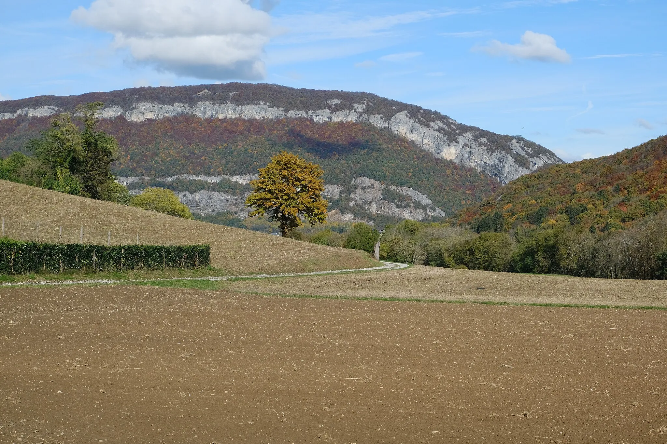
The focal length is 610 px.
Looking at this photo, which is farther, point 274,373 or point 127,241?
point 127,241

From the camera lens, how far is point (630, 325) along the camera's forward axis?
810 inches

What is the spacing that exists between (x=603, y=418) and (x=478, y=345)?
5.72m

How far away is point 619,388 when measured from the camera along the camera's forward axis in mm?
12078

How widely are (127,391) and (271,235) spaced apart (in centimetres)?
5253

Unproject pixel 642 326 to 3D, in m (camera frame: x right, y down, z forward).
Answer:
(10.28, 3.47, 20.34)

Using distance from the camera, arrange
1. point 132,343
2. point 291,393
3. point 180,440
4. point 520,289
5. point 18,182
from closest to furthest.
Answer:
point 180,440
point 291,393
point 132,343
point 520,289
point 18,182

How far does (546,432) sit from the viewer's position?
31.7 ft

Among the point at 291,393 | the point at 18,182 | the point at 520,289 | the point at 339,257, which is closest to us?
the point at 291,393

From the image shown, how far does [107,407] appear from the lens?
10.1 metres

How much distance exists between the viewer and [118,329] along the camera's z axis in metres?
16.0

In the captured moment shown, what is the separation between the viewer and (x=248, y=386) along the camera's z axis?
1154cm

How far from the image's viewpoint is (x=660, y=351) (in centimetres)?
1567

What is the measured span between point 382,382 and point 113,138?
229ft

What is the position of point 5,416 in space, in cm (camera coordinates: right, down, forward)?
(-505, 300, 942)

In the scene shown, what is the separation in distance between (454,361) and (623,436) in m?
4.84

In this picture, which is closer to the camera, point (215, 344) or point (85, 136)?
point (215, 344)

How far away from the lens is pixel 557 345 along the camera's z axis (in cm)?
1619

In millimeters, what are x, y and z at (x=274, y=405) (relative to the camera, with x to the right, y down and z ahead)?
(-1013, 3172, 10547)

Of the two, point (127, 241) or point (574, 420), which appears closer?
point (574, 420)

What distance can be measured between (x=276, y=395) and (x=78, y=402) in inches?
132

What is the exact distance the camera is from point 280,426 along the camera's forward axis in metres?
9.62

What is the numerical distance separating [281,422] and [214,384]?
229 centimetres
